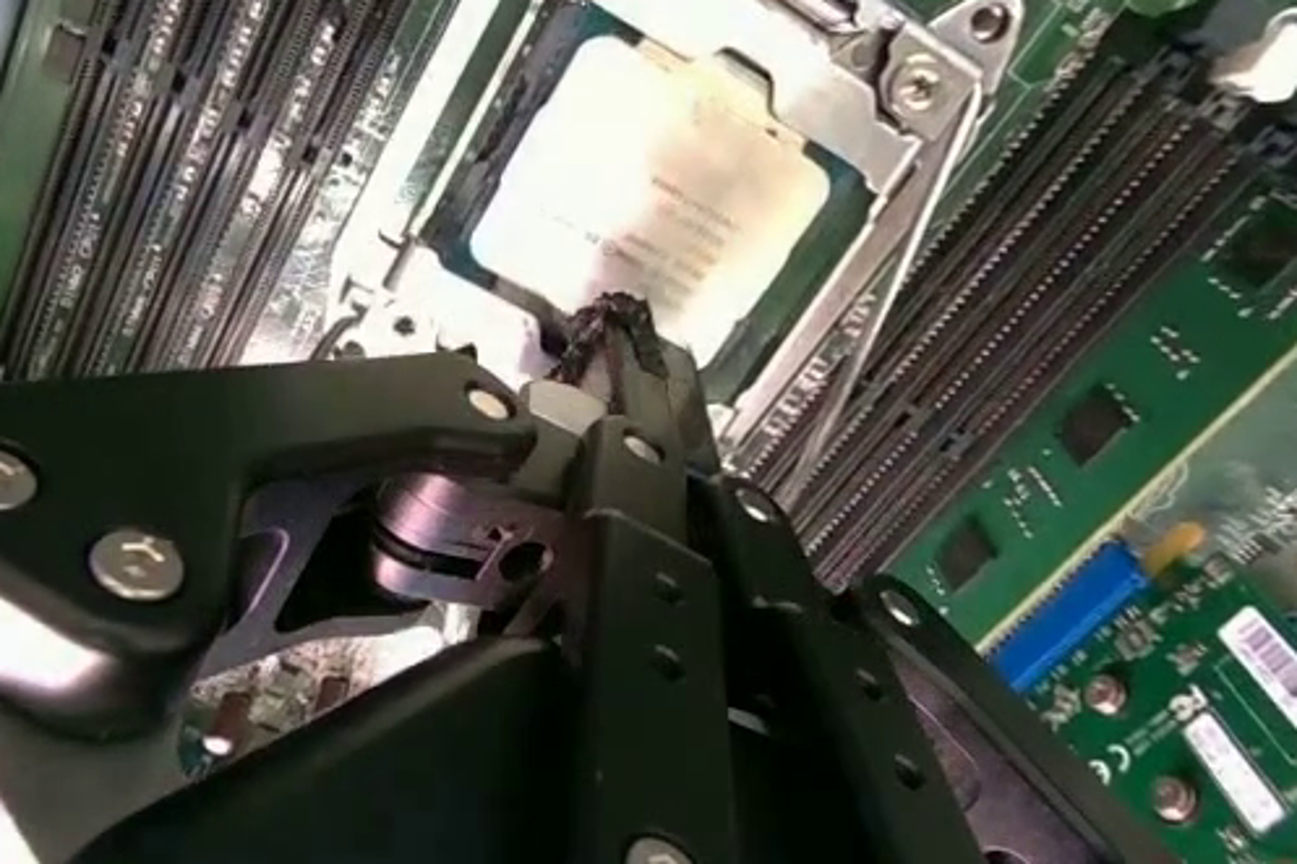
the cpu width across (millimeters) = 43
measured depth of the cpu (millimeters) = 151
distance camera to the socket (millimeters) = 146
